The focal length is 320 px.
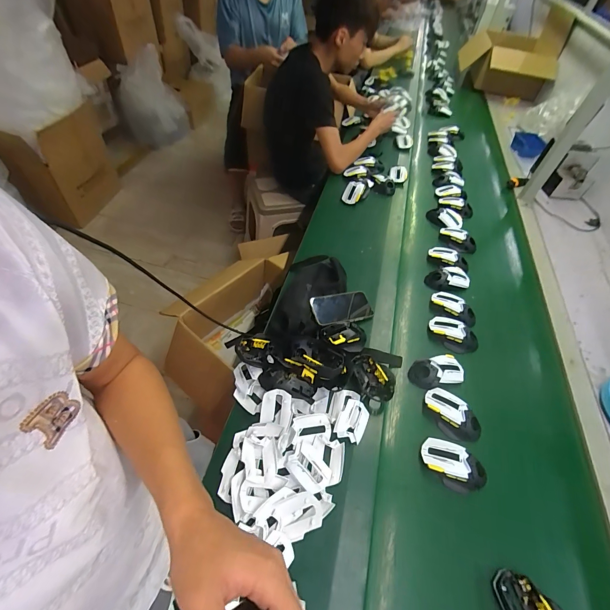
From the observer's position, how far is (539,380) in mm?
712

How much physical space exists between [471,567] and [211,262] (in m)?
1.638

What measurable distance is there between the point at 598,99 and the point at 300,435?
1.205 m

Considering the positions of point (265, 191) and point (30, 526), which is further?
point (265, 191)

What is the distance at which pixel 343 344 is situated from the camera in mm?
701

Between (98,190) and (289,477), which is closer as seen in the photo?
(289,477)

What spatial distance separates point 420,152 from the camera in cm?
132.3

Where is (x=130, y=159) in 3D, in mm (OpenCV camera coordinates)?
(-1112, -927, 2014)

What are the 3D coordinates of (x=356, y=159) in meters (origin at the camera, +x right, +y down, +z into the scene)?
(0.196, -0.551, 1.196)

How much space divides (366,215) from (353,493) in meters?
0.809

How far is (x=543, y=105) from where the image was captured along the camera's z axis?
4.513ft

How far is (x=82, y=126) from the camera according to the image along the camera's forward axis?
158.8 cm

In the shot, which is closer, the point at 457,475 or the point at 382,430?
the point at 457,475

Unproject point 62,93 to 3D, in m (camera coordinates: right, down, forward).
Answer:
(-1.114, -0.970, 1.452)

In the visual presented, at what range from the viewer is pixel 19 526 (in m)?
0.219

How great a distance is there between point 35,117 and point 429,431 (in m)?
1.973

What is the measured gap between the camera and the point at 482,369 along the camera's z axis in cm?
76.2

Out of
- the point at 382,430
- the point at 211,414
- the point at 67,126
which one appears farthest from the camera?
the point at 67,126

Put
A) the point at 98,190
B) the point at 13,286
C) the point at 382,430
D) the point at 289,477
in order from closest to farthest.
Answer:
the point at 13,286, the point at 289,477, the point at 382,430, the point at 98,190

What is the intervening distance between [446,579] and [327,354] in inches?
16.10

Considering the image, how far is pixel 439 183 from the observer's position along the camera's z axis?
44.96 inches

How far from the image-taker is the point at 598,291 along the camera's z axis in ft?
2.764

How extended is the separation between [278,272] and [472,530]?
0.797 metres
